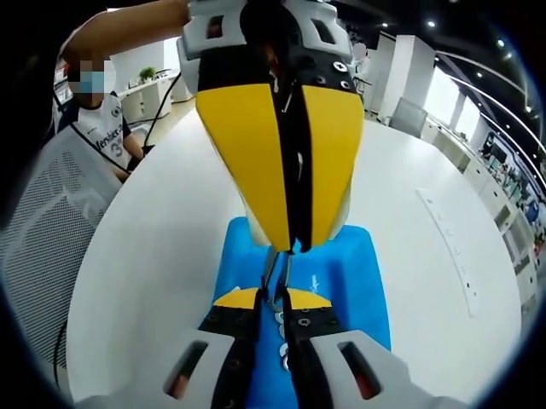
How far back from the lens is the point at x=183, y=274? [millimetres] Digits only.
154
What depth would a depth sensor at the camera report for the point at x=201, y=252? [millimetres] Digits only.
174
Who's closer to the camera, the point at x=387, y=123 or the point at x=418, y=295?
point at x=418, y=295
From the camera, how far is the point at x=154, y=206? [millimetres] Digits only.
207
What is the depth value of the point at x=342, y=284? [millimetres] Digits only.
158
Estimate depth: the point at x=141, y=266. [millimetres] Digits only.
149
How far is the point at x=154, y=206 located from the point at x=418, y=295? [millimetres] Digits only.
363
